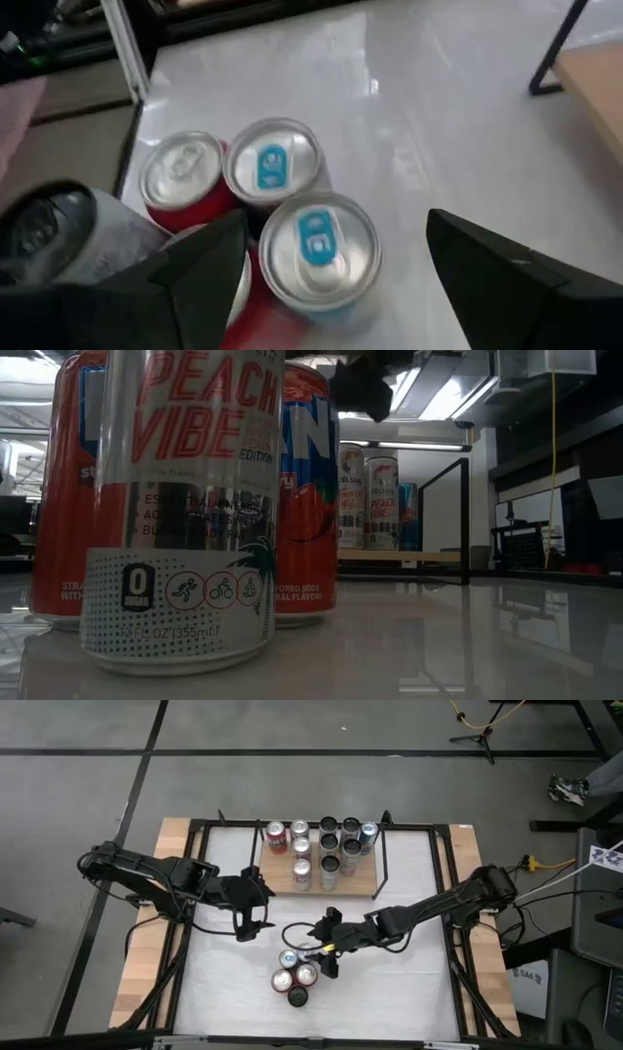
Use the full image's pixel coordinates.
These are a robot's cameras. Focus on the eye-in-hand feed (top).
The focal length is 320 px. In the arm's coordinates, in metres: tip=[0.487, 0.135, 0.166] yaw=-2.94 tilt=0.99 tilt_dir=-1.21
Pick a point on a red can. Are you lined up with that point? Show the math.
Red can: at (181, 170)
Where the gripper would land if it went straight down: (348, 254)
Error right in the image ≈ -0.093 m
Error up in the image ≈ 0.060 m
Image right, in the arm's axes = (cos(yaw), sin(yaw)) = (cos(-2.94), sin(-2.94)) = (-0.980, -0.200)
Image up, in the arm's axes = (-sin(yaw), cos(yaw)) = (0.200, -0.980)
Move = error right × image right + error up × image up = -0.093 × (-0.980, -0.200) + 0.060 × (0.200, -0.980) = (0.103, -0.040) m
New position = tip + move = (0.487, 0.135) + (0.103, -0.040) = (0.590, 0.095) m
Distance to move = √(0.103² + (-0.040)²) = 0.110 m
Lined up (within 0.02 m)? 0.110 ≥ 0.02, so no
